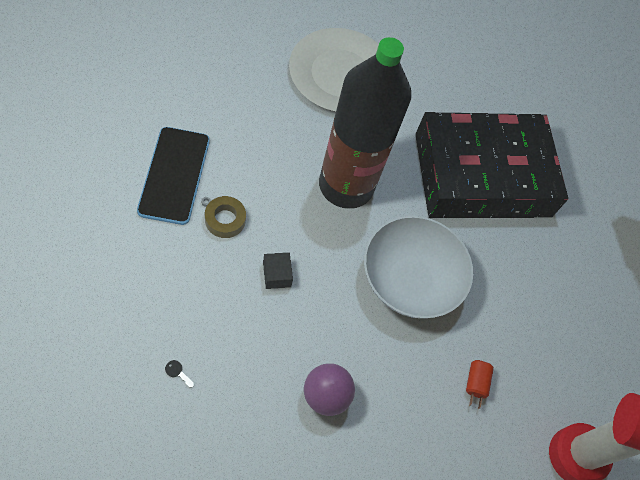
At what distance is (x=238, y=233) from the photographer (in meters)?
1.040

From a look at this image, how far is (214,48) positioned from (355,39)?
240mm

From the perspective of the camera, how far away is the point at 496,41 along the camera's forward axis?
1.278m

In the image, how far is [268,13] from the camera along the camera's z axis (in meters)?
1.236

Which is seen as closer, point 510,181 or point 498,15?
point 510,181

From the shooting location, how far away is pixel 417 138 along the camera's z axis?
1.150m

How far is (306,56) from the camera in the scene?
1.192 meters

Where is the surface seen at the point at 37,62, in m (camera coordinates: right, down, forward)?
(-0.447, -0.281, 1.128)

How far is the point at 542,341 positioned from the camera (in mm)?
1030

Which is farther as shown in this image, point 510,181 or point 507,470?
point 510,181

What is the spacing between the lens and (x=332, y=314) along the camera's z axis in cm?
100.6

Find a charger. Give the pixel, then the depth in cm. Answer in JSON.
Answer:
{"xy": [479, 380], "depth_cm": 96.7}

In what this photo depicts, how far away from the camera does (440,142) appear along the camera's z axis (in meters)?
1.087

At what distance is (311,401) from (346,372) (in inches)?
2.28

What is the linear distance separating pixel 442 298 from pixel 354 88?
13.25 inches

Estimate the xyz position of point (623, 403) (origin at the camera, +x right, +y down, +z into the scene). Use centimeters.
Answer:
(34.3, 18.5, 80.7)

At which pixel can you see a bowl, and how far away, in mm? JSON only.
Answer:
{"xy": [418, 267], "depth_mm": 1052}

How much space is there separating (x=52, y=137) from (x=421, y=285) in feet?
1.946

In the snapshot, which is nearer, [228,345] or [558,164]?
[228,345]
